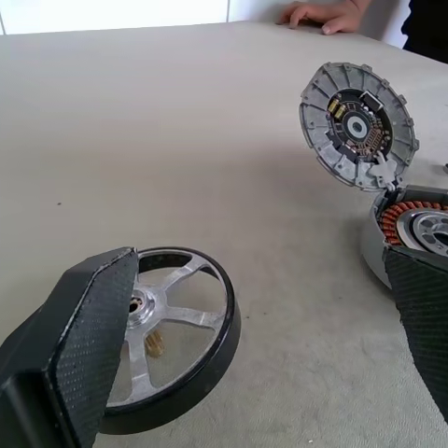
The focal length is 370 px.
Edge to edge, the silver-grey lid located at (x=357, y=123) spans 78 mm.
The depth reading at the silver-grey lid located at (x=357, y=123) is 228 mm.
